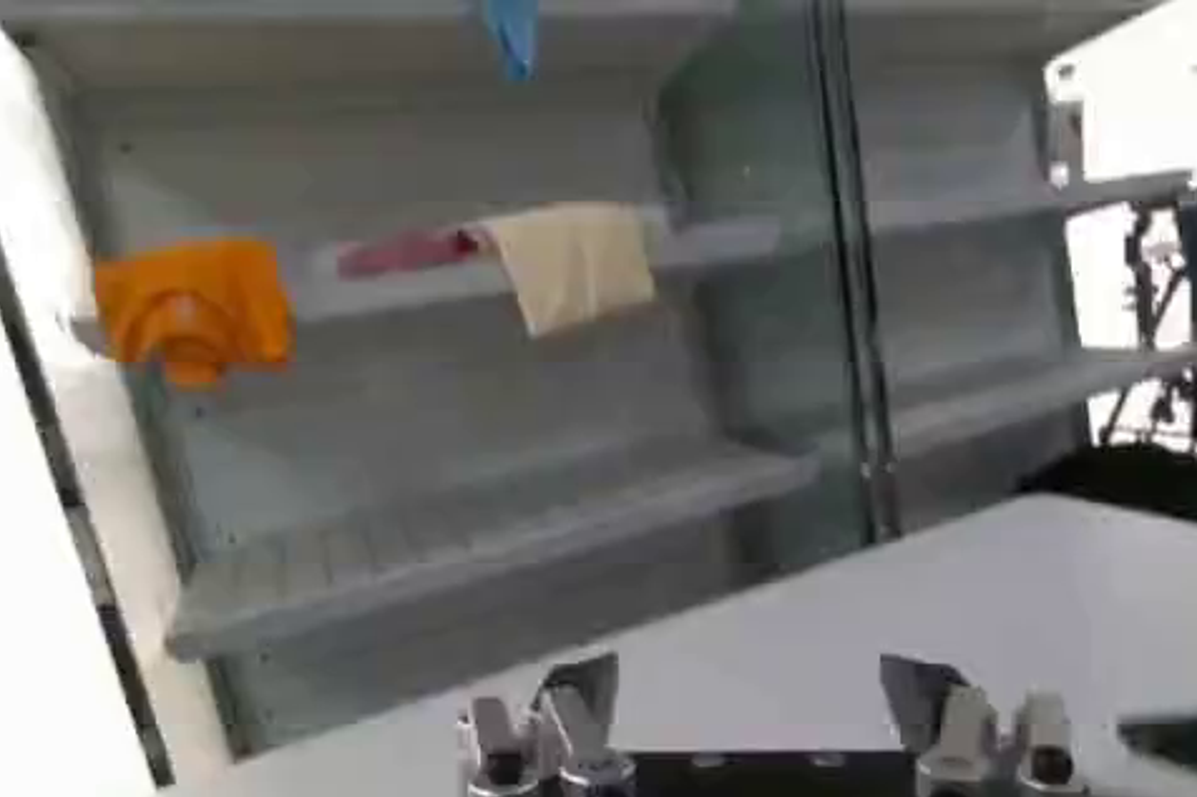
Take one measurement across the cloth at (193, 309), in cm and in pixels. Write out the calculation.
Physical span ≈ 15.0 cm
Opposite edges: (180, 247), (210, 382)
Span in pixels = √((210 - 180)² + (382 - 247)²) = 138 px
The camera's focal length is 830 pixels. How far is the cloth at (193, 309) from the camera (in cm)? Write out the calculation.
Distance from the camera = focal length × physical span / span in pixels = 830 × 15.0 / 138 = 90.2 cm
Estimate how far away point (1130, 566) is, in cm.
59.0
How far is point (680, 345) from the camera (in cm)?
157.3
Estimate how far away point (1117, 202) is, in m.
1.539
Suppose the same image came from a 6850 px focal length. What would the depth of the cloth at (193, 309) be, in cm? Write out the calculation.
Distance from the camera = focal length × physical span / span in pixels = 6850 × 15.0 / 138 = 744.6 cm
